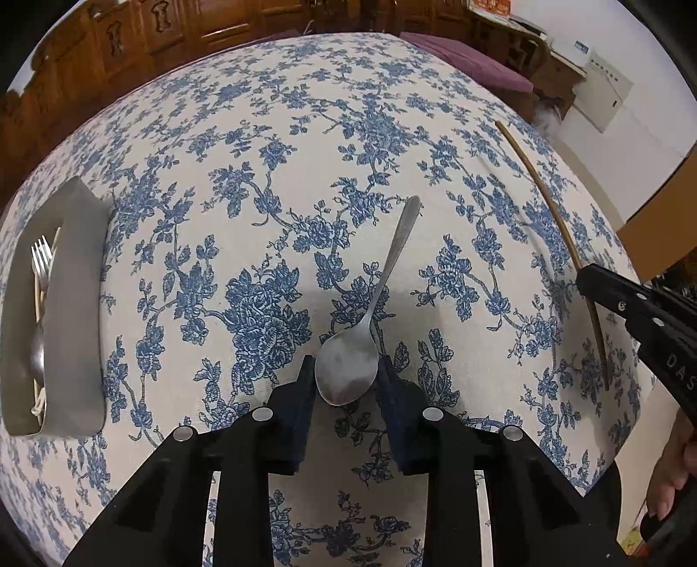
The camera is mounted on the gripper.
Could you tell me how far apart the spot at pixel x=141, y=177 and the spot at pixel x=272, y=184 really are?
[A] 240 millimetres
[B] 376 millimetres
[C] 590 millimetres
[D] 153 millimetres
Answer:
D
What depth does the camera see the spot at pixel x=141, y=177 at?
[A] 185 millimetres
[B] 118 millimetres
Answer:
A
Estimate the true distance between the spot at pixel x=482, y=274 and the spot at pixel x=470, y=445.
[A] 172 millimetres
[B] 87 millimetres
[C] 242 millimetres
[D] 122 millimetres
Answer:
D
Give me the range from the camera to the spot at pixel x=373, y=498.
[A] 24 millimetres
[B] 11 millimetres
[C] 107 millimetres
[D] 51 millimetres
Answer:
C
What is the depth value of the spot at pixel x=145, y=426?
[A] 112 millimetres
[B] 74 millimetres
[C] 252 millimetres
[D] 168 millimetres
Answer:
A
